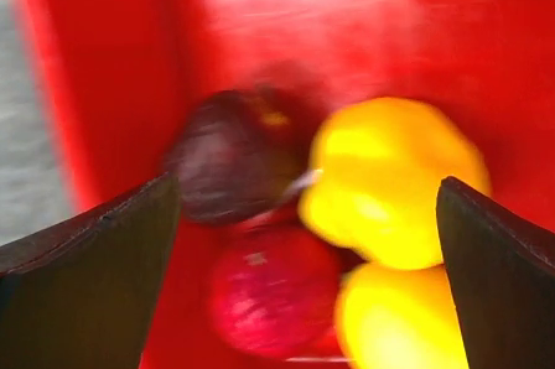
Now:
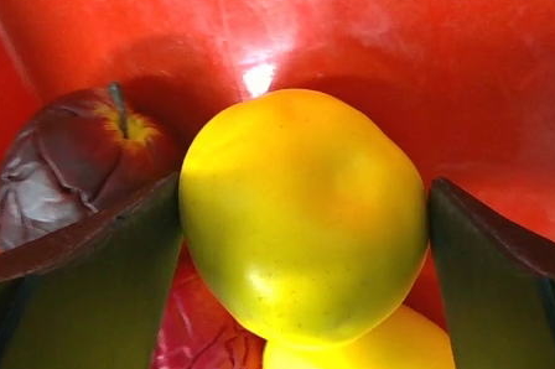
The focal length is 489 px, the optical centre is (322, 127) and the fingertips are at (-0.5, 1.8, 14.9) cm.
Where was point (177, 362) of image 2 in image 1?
[287, 289]
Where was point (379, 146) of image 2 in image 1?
[456, 135]
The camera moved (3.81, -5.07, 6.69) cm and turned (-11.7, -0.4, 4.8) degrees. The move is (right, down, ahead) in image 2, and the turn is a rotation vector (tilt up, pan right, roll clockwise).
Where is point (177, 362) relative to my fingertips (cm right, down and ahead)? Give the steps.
Match in image 1: (287, 289)
Lens distortion: small
Without the rotation = (287, 289) rotated by (11.7, 0.4, -4.8) degrees = (301, 186)
Parallax in y = 186 - 362 = -176 px
Pixels from centre = 186 - 127 = 59 px
Depth = (focal length * move down - pixels from centre * move ahead) / parallax = (489 * (-5.07) - 59 * 6.69) / (-176) = (-2479.23 - 394.71) / (-176) = -2873.94 / (-176) = 16.3 cm
Right of the camera = (x - centre x) * depth / focal length = (177 - 322) * 16.3 / 489 = -4.8 cm
Down from the camera = (y - centre y) * depth / focal length = (362 - 127) * 16.3 / 489 = 7.8 cm
From the fingertips = (right, down, depth) - fingertips = (-4.8, 7.8, 16.3) - (-0.5, 1.8, 14.9) = (-4.3, 6.0, 1.4) cm
Between the fingers? no
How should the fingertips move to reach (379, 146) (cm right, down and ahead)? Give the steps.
Match in image 1: (456, 135)
Lens distortion: small
Without the rotation = (456, 135) rotated by (11.7, 0.4, -4.8) degrees = (458, 22)
Parallax in y = 22 - 146 = -124 px
Pixels from centre = 22 - 127 = -105 px
Depth = (focal length * move down - pixels from centre * move ahead) / parallax = (489 * (-5.07) - (-105) * 6.69) / (-124) = (-2479.23 - (-702.45)) / (-124) = -1776.78 / (-124) = 14.3 cm
Right of the camera = (x - centre x) * depth / focal length = (379 - 322) * 14.3 / 489 = 1.7 cm
Down from the camera = (y - centre y) * depth / focal length = (146 - 127) * 14.3 / 489 = 0.6 cm
From the fingertips = (right, down, depth) - fingertips = (1.7, 0.6, 14.3) - (-0.5, 1.8, 14.9) = (2.2, -1.2, -0.6) cm
Between the fingers? maybe
